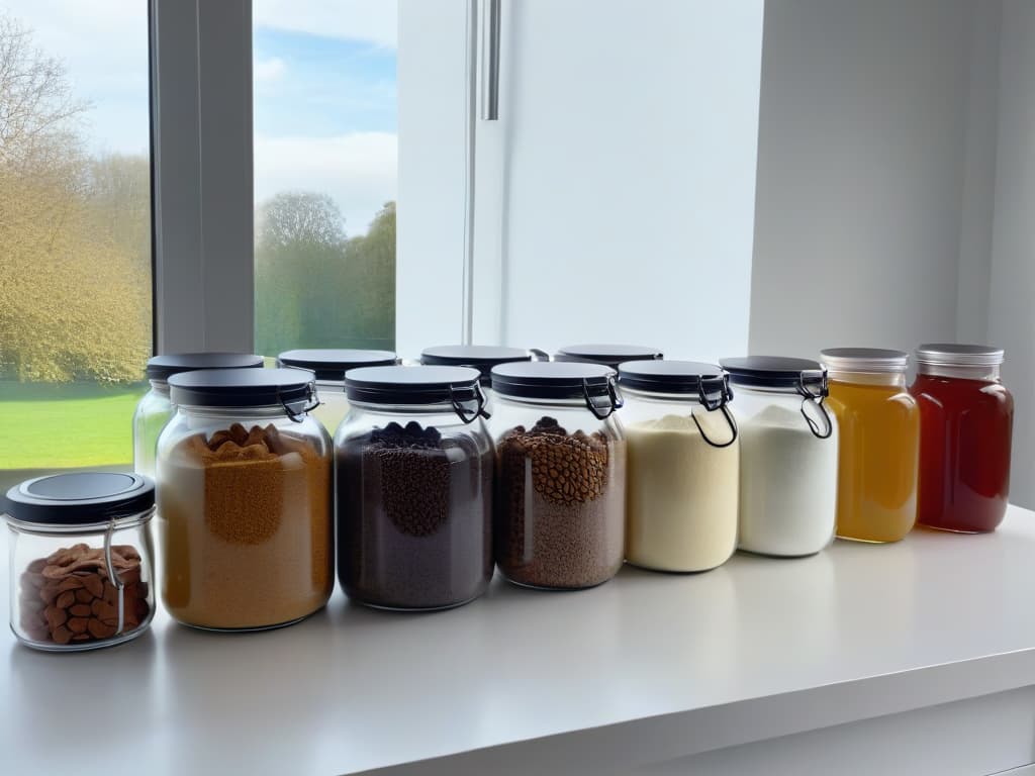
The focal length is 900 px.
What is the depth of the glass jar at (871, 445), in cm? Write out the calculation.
Edges: (867, 347), (884, 543)
True size ≈ 23.8 cm
Size in pixels = √((884 - 867)² + (543 - 347)²) = 197 px
Depth = focal length · true size / size in pixels = 900 · 23.8 / 197 = 108.7 cm
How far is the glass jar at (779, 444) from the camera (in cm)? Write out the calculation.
Edges: (773, 355), (793, 557)
True size ≈ 22.8 cm
Size in pixels = √((793 - 773)² + (557 - 355)²) = 203 px
Depth = focal length · true size / size in pixels = 900 · 22.8 / 203 = 101.1 cm
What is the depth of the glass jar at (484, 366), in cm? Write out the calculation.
Edges: (421, 352), (549, 359)
True size ≈ 15.1 cm
Size in pixels = √((549 - 421)² + (359 - 352)²) = 128 px
Depth = focal length · true size / size in pixels = 900 · 15.1 / 128 = 106.2 cm
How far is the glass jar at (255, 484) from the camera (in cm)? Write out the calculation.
Edges: (243, 369), (243, 631)
True size ≈ 22.3 cm
Size in pixels = 631 - 369 = 262 px
Depth = focal length · true size / size in pixels = 900 · 22.3 / 262 = 76.6 cm
